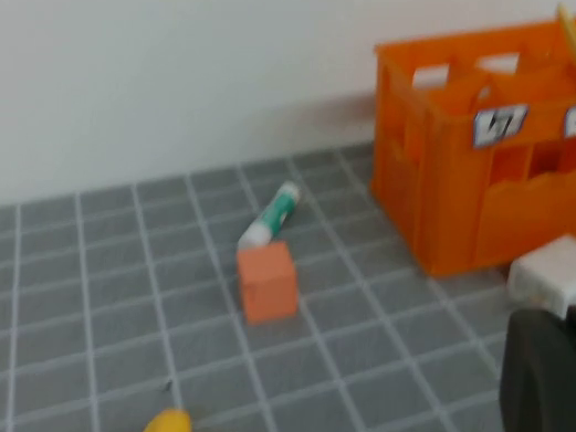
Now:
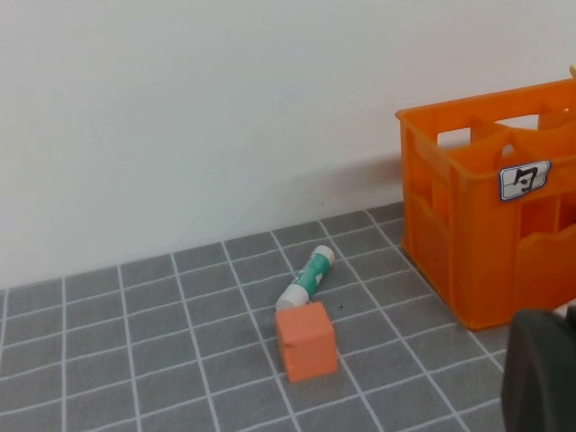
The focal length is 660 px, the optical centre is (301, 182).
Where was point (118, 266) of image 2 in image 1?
[77, 195]
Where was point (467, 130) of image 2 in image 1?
[445, 69]
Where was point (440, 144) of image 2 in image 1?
[416, 82]
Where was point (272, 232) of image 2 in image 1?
[239, 167]
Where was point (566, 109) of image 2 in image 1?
[547, 53]
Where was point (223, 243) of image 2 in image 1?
[188, 176]
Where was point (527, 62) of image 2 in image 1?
[512, 0]
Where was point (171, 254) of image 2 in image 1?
[133, 185]
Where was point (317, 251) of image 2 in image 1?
[283, 189]
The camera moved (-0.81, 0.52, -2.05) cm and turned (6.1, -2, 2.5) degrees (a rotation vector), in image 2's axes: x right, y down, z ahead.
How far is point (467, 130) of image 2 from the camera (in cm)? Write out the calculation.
Match in image 1: (445, 69)
Lens distortion: small
Corrected for the turn = (445, 69) rotated by (-6.1, 2, -2.5) degrees = (464, 133)
Shift in x = 464 − 467 = -3 px, too small to triangulate
Estimated depth ≈ 61.9 cm
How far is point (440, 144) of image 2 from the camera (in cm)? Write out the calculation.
Match in image 1: (416, 82)
Lens distortion: small
Corrected for the turn = (416, 82) rotated by (-6.1, 2, -2.5) degrees = (436, 147)
Shift in x = 436 − 440 = -4 px, too small to triangulate
Estimated depth ≈ 62.5 cm
